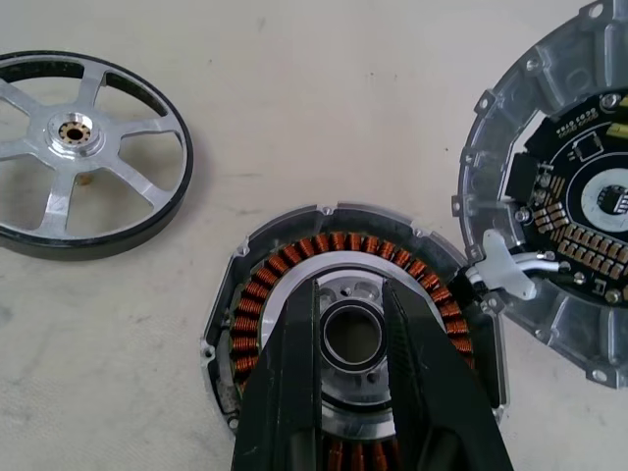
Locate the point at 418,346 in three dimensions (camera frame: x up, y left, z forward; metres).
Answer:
(-0.021, -0.020, 0.072)

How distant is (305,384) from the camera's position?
6.6 cm

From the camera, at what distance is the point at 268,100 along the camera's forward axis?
199mm

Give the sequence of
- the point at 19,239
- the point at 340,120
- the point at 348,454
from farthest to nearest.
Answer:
the point at 340,120, the point at 19,239, the point at 348,454

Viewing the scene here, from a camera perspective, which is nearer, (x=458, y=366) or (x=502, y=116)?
(x=458, y=366)

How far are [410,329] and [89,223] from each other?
0.126 meters

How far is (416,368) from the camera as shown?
0.221 ft

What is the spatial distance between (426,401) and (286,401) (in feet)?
0.074

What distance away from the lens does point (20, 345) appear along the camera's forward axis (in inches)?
4.68

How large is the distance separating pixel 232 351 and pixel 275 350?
0.135 ft

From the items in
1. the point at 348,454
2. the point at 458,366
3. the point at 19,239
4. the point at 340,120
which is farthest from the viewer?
the point at 340,120

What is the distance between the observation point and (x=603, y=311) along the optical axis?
0.097 m

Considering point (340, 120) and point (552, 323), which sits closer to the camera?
point (552, 323)

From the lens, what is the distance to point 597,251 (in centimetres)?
10.1

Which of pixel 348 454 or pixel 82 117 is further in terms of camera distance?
pixel 82 117

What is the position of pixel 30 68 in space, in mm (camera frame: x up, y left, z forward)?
(61, 104, 143)

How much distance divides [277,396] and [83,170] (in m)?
0.113

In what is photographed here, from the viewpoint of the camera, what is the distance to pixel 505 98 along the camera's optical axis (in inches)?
4.48

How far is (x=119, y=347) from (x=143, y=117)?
108mm

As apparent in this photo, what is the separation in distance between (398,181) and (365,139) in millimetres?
29

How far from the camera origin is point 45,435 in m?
0.107

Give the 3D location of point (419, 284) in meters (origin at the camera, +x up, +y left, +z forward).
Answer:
(-0.018, -0.037, 0.130)

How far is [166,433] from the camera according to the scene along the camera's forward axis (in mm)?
112
